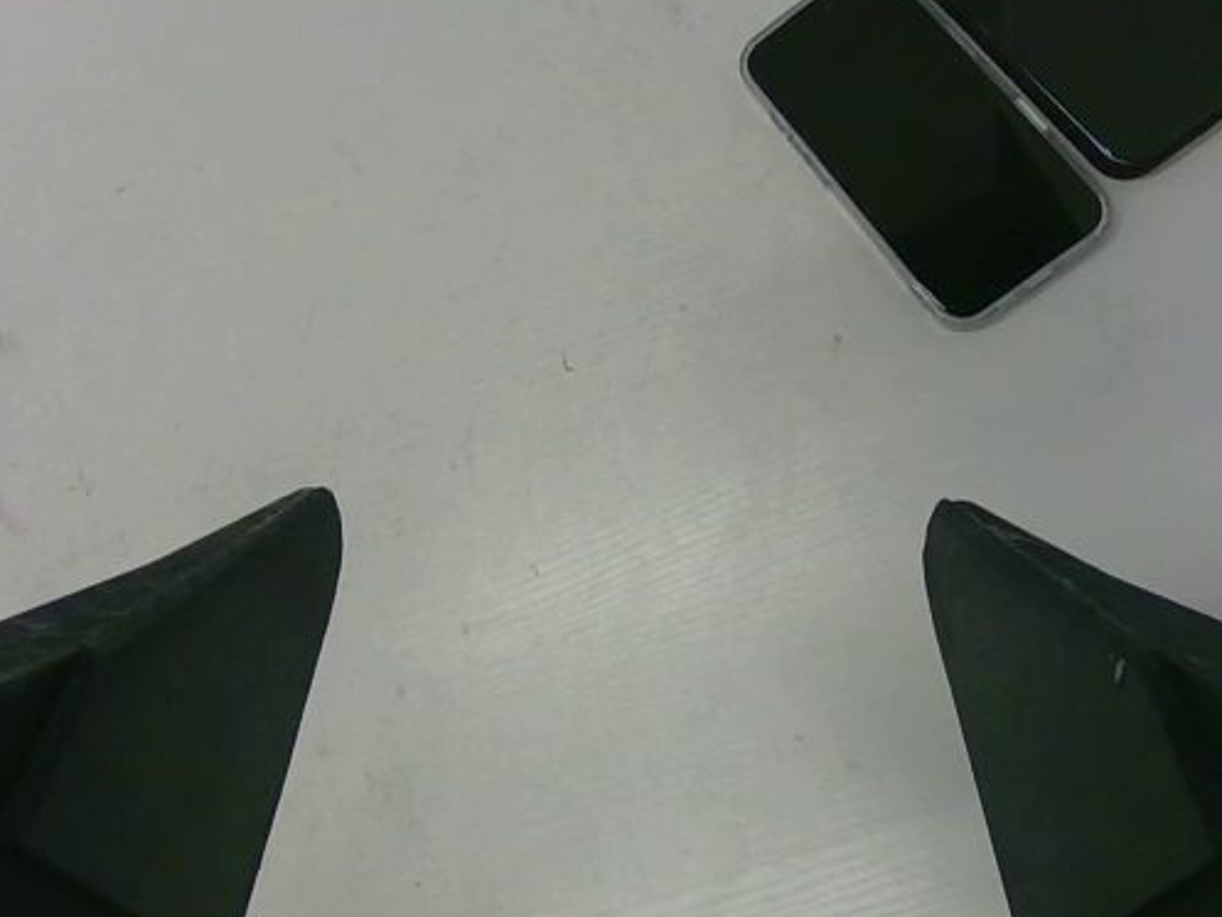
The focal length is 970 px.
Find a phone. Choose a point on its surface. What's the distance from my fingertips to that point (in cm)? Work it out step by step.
Where the fingertips would meet: pixel (632, 517), depth ≈ 14.9 cm
Phone: pixel (938, 158), depth ≈ 36.6 cm
Ahead = object depth − fingertip depth = 36.6 − 14.9 = 21.7 cm
Right of the fingertips ≈ 11.2 cm
Down from the fingertips ≈ -10.8 cm
Straight-line distance = √(ahead² + right² + down²) = √(21.7² + 11.2² + (-10.8)²) = 26.7 cm
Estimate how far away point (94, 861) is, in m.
0.083
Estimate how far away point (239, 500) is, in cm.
43.6
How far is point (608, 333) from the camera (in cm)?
40.1
